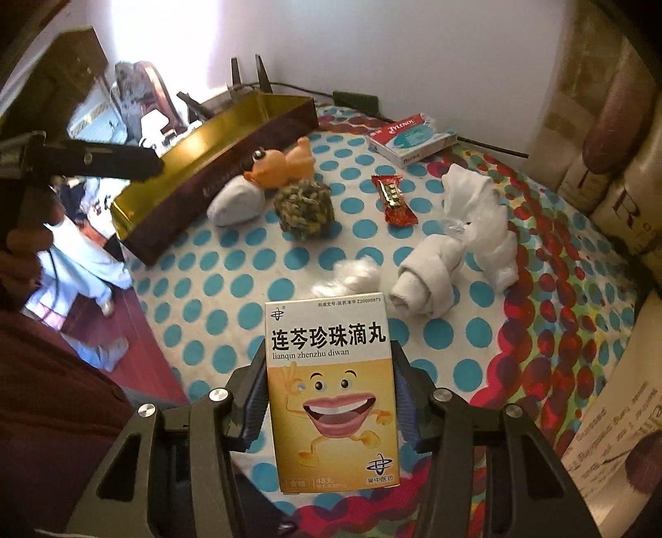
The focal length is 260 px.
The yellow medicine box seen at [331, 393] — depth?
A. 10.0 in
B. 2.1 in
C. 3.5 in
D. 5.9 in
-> C
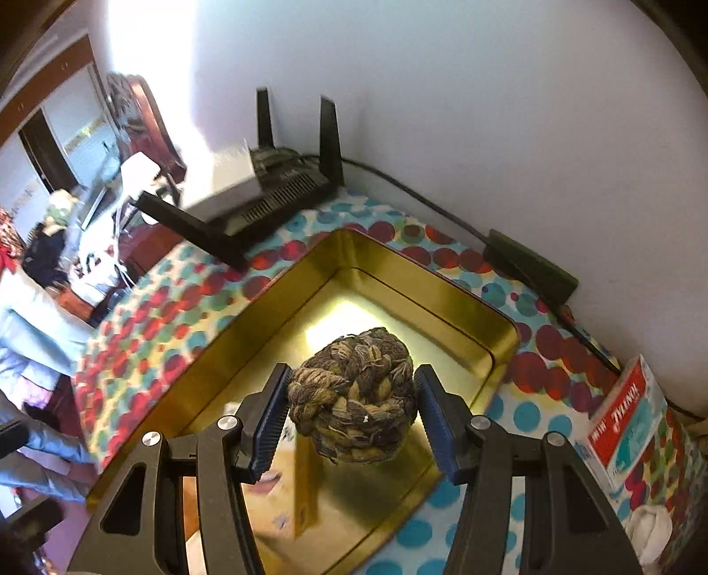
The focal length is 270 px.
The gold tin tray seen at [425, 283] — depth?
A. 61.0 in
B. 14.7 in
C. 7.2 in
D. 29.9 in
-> C
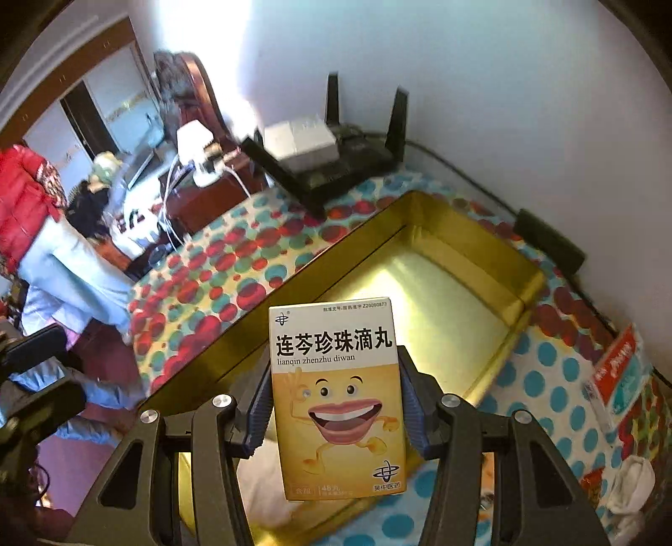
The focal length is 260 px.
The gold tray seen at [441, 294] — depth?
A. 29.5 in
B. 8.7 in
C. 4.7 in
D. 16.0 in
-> B
